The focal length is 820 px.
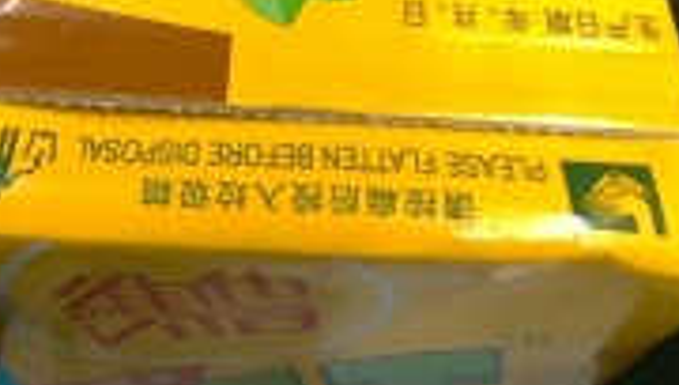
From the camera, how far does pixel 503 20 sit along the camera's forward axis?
0.077m

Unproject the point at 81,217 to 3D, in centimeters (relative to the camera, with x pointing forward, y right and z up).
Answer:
(6.4, -2.1, -0.2)

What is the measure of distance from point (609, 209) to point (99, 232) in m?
0.041

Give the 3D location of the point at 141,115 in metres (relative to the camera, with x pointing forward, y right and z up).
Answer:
(0.067, -0.017, 0.007)

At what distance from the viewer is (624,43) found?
78 mm

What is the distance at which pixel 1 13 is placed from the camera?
0.229 feet

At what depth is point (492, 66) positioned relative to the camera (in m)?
0.075

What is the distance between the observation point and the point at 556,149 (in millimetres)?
72

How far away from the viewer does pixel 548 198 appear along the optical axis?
0.228 ft

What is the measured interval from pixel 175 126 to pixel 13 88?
1.5 centimetres

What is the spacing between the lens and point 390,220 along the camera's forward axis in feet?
0.218

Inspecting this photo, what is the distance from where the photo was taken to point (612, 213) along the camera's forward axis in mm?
70

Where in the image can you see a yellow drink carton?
[322, 160]
